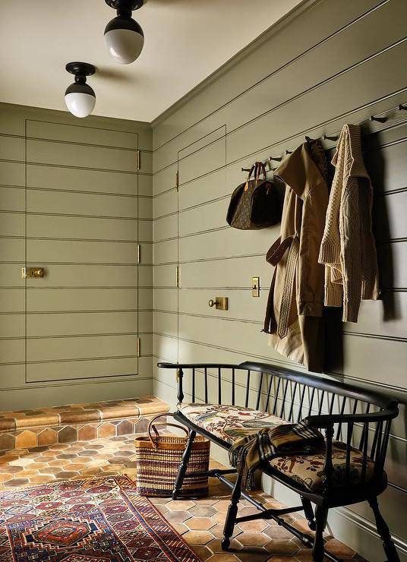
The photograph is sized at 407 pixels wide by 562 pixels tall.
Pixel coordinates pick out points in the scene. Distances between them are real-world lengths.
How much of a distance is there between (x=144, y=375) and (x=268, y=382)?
6.59 ft

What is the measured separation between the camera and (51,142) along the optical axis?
461 cm

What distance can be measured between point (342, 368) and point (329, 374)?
0.29 feet

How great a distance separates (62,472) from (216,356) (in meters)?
1.26

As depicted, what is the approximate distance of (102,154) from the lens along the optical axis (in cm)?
481

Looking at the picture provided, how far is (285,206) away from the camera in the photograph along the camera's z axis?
273 centimetres

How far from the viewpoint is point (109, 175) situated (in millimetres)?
4840

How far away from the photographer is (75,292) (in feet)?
15.4

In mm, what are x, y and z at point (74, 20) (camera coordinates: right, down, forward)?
(-708, -1431, 2973)

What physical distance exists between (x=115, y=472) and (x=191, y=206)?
1991 millimetres

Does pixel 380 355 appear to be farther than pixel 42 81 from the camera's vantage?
No

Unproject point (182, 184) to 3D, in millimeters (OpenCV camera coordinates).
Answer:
(-167, -775, 4324)

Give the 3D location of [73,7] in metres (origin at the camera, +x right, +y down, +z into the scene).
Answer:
(-0.68, -1.43, 2.82)

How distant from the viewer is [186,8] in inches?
112

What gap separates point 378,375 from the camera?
2328mm

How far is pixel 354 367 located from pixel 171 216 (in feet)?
8.13

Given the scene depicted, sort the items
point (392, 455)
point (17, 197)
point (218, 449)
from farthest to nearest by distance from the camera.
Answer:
1. point (17, 197)
2. point (218, 449)
3. point (392, 455)

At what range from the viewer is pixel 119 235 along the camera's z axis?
487cm

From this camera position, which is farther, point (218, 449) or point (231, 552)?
point (218, 449)

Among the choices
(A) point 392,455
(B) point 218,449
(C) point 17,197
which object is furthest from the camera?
(C) point 17,197

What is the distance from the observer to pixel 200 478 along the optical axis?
10.0 feet

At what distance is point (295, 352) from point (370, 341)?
1.38ft

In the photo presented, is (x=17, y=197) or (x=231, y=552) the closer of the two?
(x=231, y=552)
